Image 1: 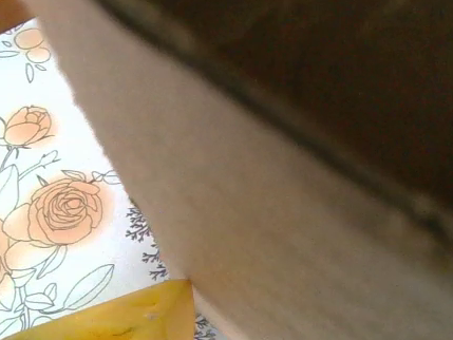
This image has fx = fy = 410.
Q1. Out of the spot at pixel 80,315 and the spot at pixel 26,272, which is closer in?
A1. The spot at pixel 80,315

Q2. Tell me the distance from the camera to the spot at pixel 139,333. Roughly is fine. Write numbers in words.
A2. Three inches

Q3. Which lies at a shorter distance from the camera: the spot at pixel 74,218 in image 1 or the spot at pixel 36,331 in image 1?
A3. The spot at pixel 36,331 in image 1

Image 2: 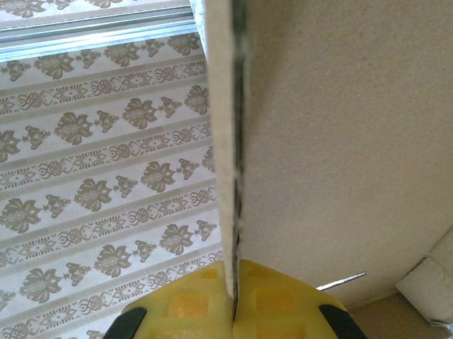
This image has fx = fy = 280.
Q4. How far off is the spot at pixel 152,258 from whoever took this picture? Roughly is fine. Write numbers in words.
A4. Twenty-three inches

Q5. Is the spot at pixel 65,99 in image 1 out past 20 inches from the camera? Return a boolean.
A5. False

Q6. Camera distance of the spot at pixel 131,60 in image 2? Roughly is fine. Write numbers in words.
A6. Twenty-three inches

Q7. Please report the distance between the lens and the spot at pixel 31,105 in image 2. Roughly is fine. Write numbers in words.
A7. Twenty-one inches

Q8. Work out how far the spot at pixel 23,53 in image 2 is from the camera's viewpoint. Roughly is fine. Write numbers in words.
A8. Twenty-one inches

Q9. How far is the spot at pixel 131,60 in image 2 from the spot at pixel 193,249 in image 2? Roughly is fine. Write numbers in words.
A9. Seventeen inches

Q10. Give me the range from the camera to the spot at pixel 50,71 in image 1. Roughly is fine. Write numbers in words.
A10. Seven inches

